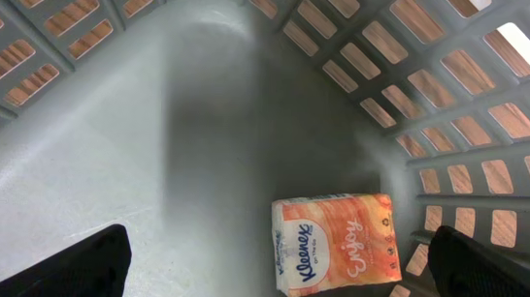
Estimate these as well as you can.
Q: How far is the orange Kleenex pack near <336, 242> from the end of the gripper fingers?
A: ~9.6 cm.
